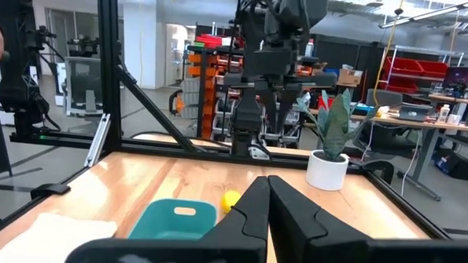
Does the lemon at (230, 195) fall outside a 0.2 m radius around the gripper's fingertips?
Yep

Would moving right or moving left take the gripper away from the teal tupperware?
Right

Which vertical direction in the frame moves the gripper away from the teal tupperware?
Up

